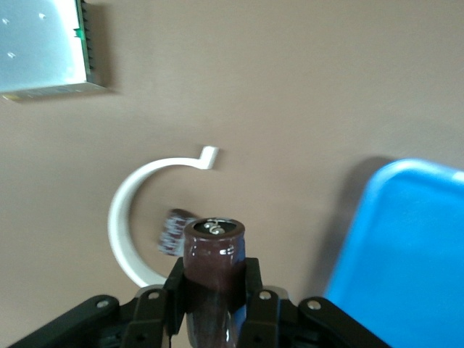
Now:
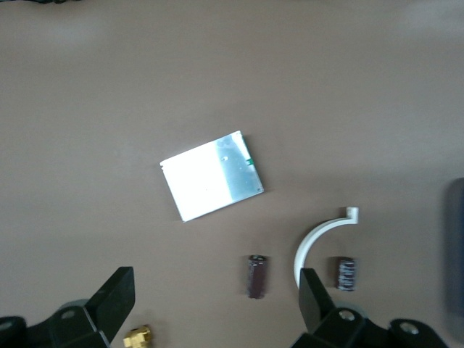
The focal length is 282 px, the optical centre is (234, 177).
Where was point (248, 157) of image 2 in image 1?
[76, 25]
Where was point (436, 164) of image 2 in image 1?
[353, 126]
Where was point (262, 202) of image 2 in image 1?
[102, 106]
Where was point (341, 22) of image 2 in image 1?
out of view
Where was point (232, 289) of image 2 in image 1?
[42, 207]
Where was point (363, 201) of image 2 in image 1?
[234, 145]
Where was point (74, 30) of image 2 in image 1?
out of view
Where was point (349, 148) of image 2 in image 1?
[239, 65]
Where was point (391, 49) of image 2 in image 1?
out of view
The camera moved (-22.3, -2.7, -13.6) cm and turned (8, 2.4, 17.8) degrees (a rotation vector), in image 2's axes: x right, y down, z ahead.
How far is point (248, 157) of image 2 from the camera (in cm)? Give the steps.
Same point in image 1: (76, 25)
Lens distortion: small
With the camera's turn undone = (76, 25) rotated by (-8, -2.4, -17.8) degrees = (36, 123)
Parallax in x = 36 - 248 = -212 px
Pixels from centre = 36 - 234 = -198 px
Depth = (focal length * move right - pixels from centre * move ahead) / parallax = (282 * (-22.3) - (-198) * (-13.6)) / (-212) = (-6288.6 - 2692.8) / (-212) = -8981.4 / (-212) = 42.4 cm
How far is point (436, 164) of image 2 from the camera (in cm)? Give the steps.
Same point in image 1: (353, 126)
Lens distortion: small
With the camera's turn undone = (353, 126) rotated by (-8, -2.4, -17.8) degrees = (323, 135)
Parallax in x = 323 - 436 = -113 px
Pixels from centre = 323 - 234 = 89 px
Depth = (focal length * move right - pixels from centre * move ahead) / parallax = (282 * (-22.3) - 89 * (-13.6)) / (-113) = (-6288.6 - (-1210.4)) / (-113) = -5078.2 / (-113) = 44.9 cm
